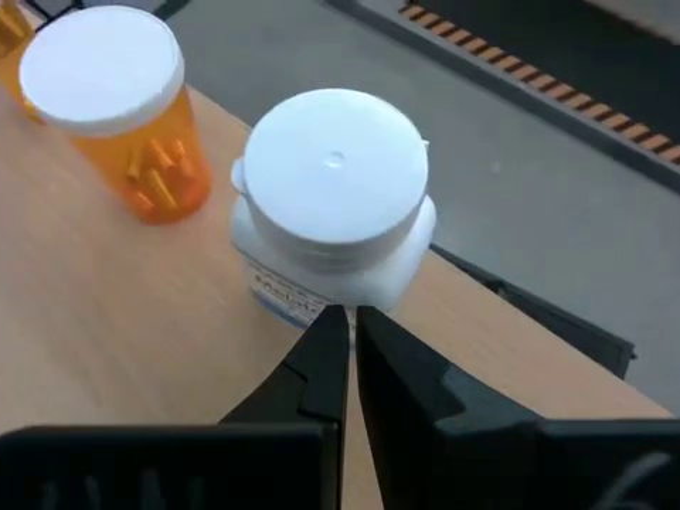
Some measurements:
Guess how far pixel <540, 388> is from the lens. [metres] Roughly 0.163 m.
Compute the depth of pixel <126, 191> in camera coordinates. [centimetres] Looks like 16.3 cm.
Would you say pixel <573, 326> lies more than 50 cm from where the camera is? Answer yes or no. yes
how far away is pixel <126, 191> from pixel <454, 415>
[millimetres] About 144 mm, straight-line.
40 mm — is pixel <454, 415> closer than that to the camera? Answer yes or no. no
